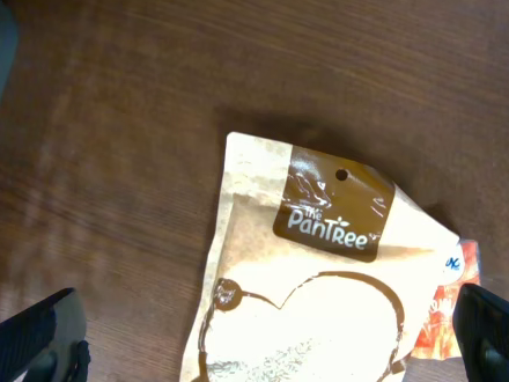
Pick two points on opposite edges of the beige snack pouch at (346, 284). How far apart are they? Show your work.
Real size ≈ 15.1 cm
Edge pixels: (208, 257), (430, 301)
Size in pixels = √((430 − 208)² + (301 − 257)²) = 226 px
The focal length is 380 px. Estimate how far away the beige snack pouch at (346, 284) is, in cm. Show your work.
Distance from the camera = focal length × real size ÷ size in pixels = 380 × 15.1 ÷ 226 = 25.4 cm
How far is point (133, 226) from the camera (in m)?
0.274
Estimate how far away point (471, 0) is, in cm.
27.3
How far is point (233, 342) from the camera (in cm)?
26.2
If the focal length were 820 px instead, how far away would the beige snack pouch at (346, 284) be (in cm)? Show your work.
Distance from the camera = focal length × real size ÷ size in pixels = 820 × 15.1 ÷ 226 = 54.8 cm
